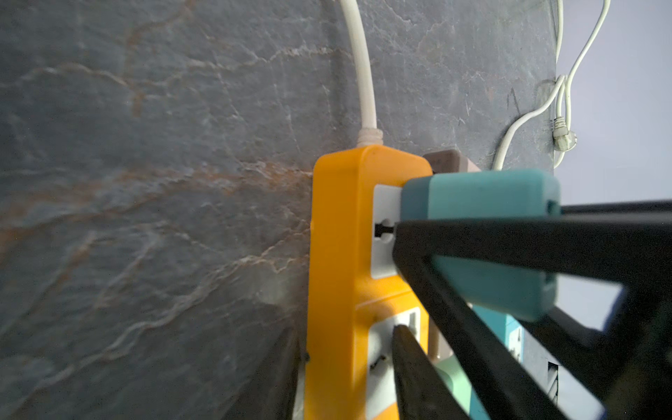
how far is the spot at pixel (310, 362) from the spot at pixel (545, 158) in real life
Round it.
18 in.

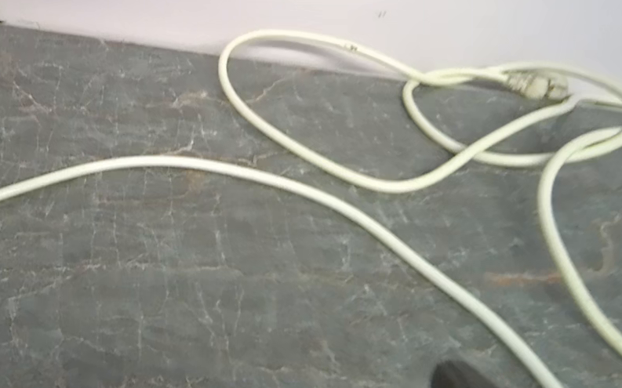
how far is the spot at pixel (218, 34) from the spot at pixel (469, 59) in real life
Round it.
9 in.

